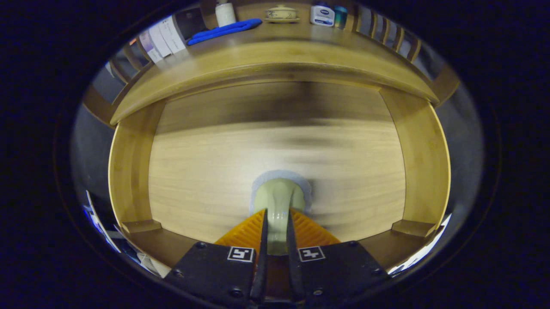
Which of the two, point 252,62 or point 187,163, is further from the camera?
Comparing point 252,62 with point 187,163, the object at greater depth is point 187,163.
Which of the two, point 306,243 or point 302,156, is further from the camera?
Comparing point 306,243 with point 302,156, the object at greater depth is point 302,156.
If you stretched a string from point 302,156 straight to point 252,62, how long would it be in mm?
The straight-line distance between point 302,156 and point 252,62 is 140 millimetres.
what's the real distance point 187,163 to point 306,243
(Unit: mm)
From point 187,163 to point 306,243 it is 204 millimetres.
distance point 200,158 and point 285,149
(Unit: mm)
The Euclidean distance from point 200,158 to point 285,149 measures 129 millimetres.
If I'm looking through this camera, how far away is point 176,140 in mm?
Looking through the camera, point 176,140 is about 196 millimetres away.
